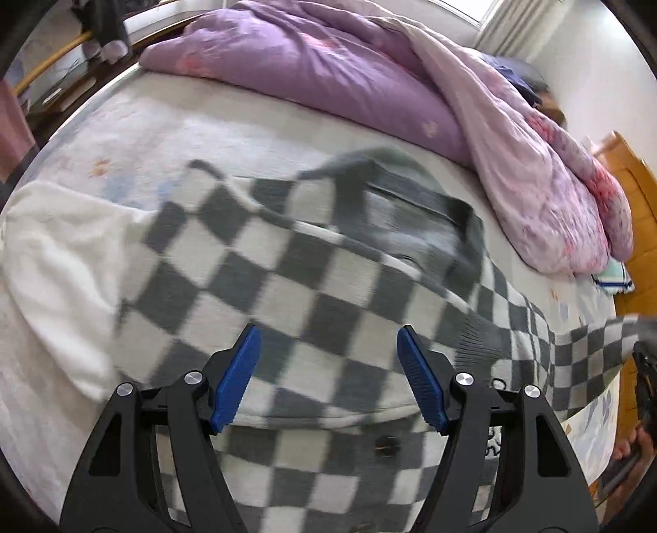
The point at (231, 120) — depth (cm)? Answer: 31.2 cm
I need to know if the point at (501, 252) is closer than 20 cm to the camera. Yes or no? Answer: no
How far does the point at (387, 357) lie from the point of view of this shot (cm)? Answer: 21.5 cm
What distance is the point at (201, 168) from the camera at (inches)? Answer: 8.9 in
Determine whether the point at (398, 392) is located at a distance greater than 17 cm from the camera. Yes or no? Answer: yes
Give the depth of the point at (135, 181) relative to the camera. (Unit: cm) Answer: 23.7 cm
